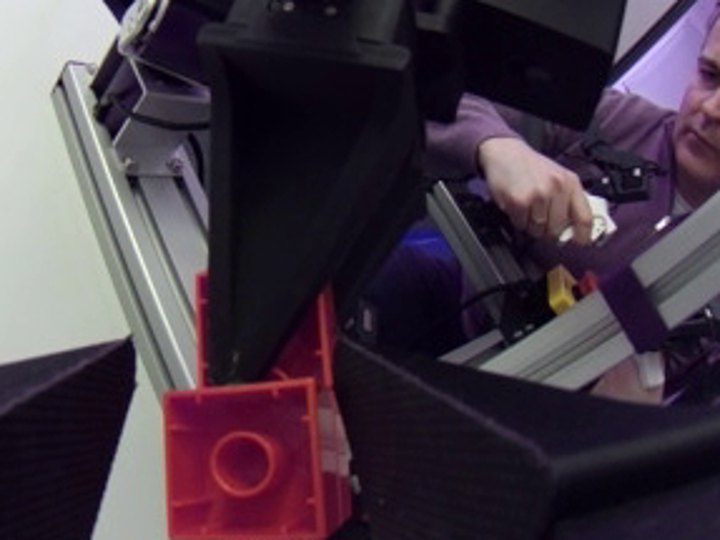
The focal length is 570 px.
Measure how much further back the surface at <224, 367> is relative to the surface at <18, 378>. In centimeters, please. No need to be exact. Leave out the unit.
4
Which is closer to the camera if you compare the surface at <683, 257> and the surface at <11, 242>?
surface at <683, 257>
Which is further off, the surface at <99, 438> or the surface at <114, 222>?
surface at <114, 222>
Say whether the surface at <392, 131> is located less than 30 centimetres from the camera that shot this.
Yes.
